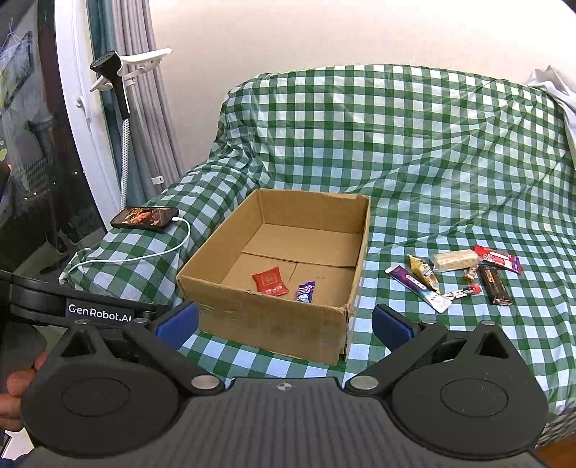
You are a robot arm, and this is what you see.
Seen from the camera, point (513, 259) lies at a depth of 48.7 centimetres.
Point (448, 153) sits 60.3 centimetres from the camera.
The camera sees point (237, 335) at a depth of 43.0 centimetres.
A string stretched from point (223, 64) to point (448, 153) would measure 85.3 centimetres.
